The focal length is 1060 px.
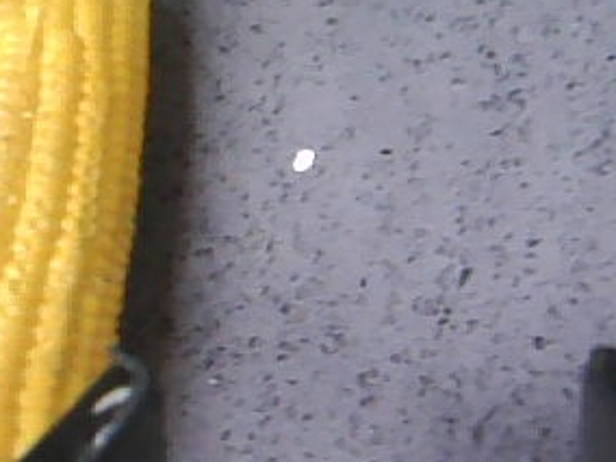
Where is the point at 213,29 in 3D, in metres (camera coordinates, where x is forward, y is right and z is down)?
(0.262, -0.024, -0.050)

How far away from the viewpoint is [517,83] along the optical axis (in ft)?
0.81

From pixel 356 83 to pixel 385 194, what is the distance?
3.0cm

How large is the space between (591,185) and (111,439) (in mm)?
163

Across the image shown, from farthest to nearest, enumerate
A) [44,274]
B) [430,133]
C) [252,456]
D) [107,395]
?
[430,133] > [252,456] > [44,274] > [107,395]

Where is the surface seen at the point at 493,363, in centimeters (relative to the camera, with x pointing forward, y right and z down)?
(22.5, 3.9, 2.8)

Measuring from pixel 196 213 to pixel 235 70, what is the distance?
38mm

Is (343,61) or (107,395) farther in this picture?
(343,61)

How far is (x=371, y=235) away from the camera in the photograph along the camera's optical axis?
238 millimetres

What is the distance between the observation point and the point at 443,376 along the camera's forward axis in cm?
22.5

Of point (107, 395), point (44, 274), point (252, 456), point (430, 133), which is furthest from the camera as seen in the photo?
point (430, 133)

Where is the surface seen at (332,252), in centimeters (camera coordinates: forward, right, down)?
(23.8, 0.6, 0.5)

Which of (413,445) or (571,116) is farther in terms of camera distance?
(571,116)

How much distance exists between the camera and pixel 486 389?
8.78 inches

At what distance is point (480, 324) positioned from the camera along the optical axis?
0.23 m

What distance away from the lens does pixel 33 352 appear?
0.648 feet

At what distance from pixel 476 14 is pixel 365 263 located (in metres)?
0.07

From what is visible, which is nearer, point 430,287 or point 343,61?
point 430,287

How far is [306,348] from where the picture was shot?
0.23m

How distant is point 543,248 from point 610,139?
0.101ft

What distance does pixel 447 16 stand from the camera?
0.26m

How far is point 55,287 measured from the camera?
0.20 meters

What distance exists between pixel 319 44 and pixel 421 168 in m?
0.04
